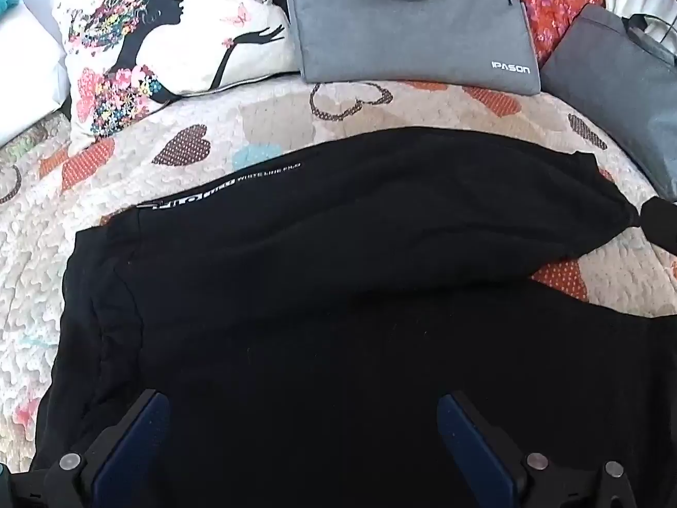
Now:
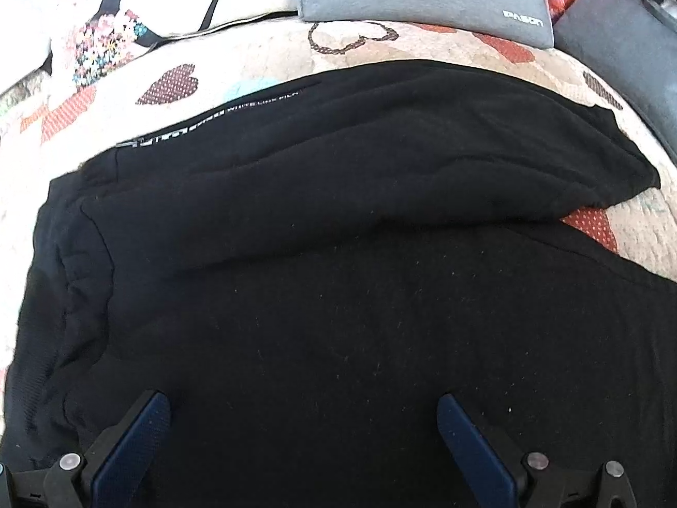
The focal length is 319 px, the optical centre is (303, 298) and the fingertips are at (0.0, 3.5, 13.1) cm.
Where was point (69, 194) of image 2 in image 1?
[98, 251]
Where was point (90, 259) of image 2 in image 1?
[122, 314]
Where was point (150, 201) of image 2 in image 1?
[174, 272]
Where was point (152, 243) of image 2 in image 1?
[177, 306]
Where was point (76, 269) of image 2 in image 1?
[109, 322]
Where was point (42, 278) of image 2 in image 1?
[77, 327]
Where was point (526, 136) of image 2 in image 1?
[503, 200]
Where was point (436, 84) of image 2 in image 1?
[422, 157]
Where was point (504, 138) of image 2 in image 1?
[483, 204]
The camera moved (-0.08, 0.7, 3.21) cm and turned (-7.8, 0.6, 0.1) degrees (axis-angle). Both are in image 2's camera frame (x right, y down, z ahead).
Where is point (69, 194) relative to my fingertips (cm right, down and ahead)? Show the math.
Same point in image 1: (98, 251)
Lens distortion: too large to triangulate
Depth ≈ 16.9 cm
Right of the camera ≈ -16.3 cm
Down from the camera ≈ -7.2 cm
From the fingertips = (right, down, depth) − fingertips = (-16.3, -7.2, 16.9) − (0.0, 3.5, 13.1) = (-16.3, -10.7, 3.8) cm
Is that point where the fingertips would close? no
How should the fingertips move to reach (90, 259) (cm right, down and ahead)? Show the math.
Same point in image 1: (122, 314)
Lens distortion: too large to triangulate
Depth ≈ 14.3 cm
Right of the camera ≈ -11.5 cm
Down from the camera ≈ -2.1 cm
From the fingertips = (right, down, depth) − fingertips = (-11.5, -2.1, 14.3) − (0.0, 3.5, 13.1) = (-11.5, -5.6, 1.2) cm
Is that point where the fingertips would close? no
